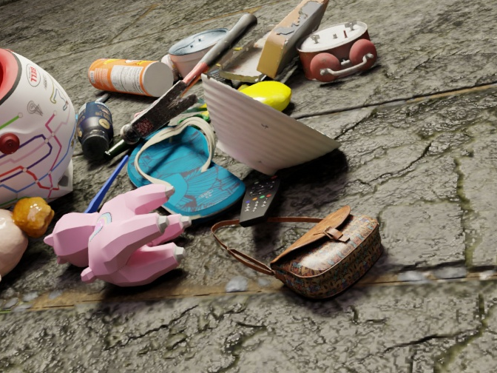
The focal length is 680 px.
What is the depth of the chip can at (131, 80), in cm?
126.1
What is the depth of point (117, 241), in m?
0.667
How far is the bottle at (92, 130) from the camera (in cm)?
105.4
